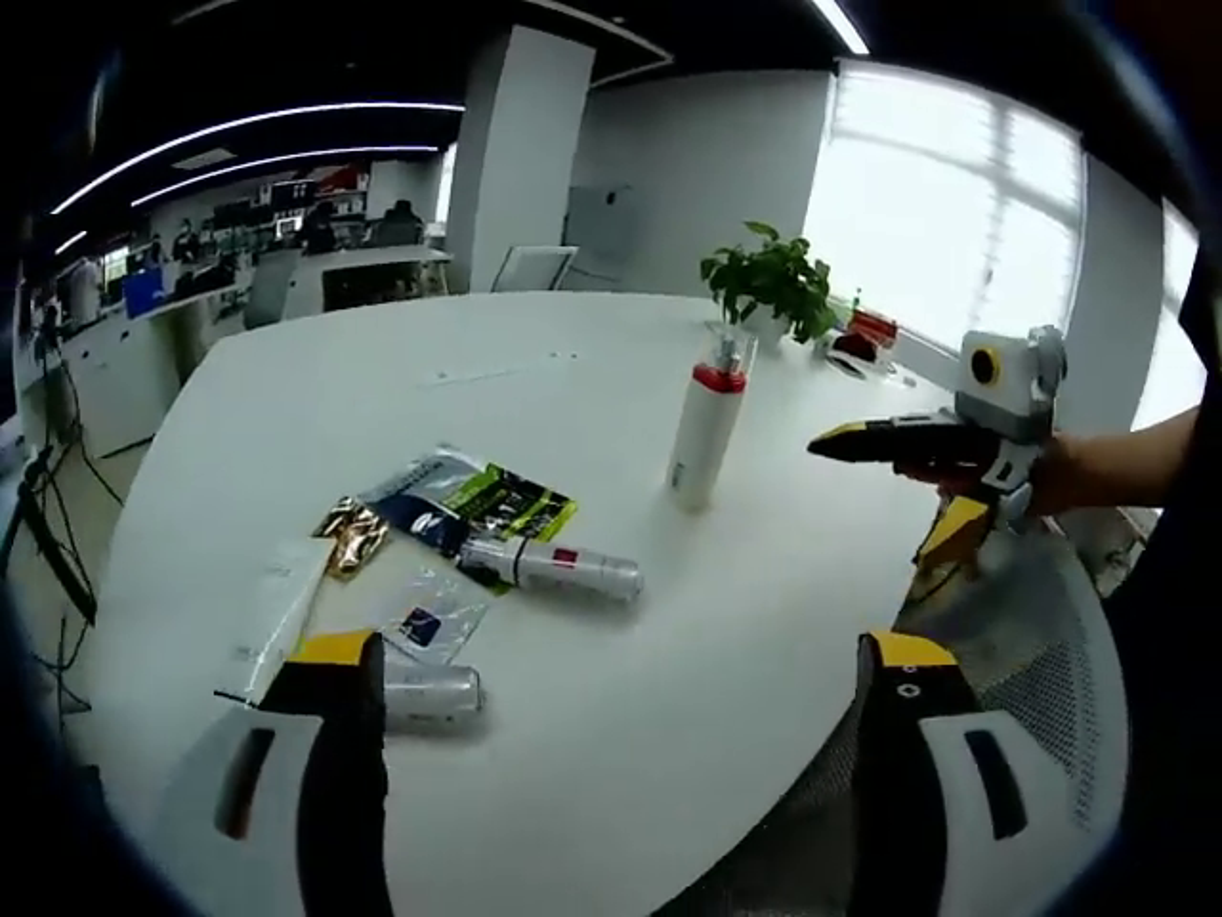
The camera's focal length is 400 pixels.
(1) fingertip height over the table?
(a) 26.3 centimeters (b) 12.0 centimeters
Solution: (b)
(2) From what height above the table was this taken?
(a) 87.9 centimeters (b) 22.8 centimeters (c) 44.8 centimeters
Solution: (b)
